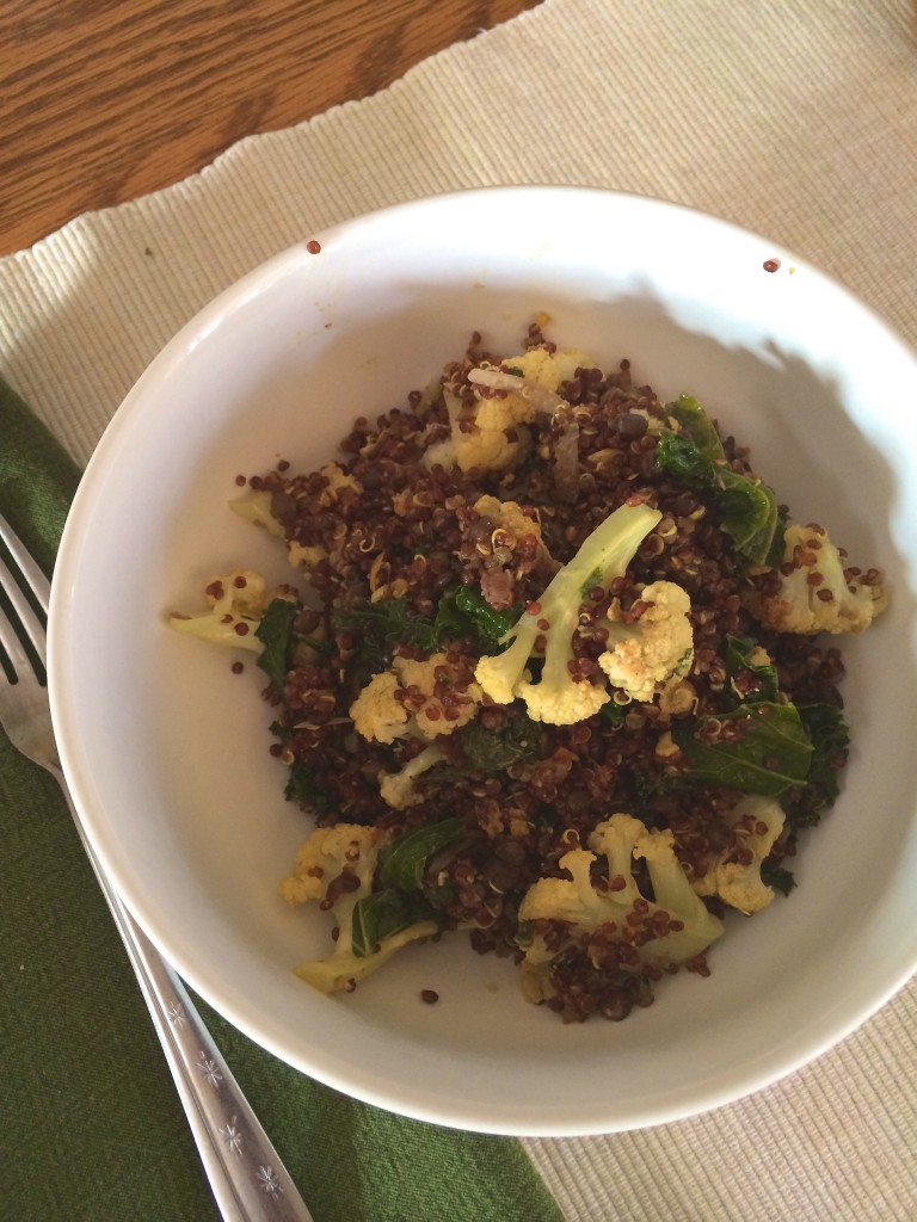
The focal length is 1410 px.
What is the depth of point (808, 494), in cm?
28.2
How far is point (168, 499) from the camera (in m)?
0.272
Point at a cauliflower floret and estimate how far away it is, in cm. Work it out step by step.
Position in the image: (562, 624)
Endpoints: (525, 705), (631, 505)
Apparent size = sqrt((631 - 525)^2 + (705 - 505)^2) = 226 px
Physical size: about 4.1 cm
Distance from the camera = focal length * physical size / apparent size = 1410 * 4.1 / 226 = 25.6 cm
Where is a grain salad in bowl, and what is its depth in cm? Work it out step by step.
Position in the image: (547, 677)
Endpoints: (463, 340), (645, 1005)
Apparent size = sqrt((645 - 463)^2 + (1005 - 340)^2) = 689 px
Physical size: about 12.8 cm
Distance from the camera = focal length * physical size / apparent size = 1410 * 12.8 / 689 = 26.2 cm
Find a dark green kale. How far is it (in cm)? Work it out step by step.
Position in the image: (720, 481)
Endpoints: (666, 405), (777, 561)
Apparent size = sqrt((777 - 666)^2 + (561 - 405)^2) = 191 px
Physical size: about 3.6 cm
Distance from the camera = focal length * physical size / apparent size = 1410 * 3.6 / 191 = 26.6 cm
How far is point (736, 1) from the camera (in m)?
0.327
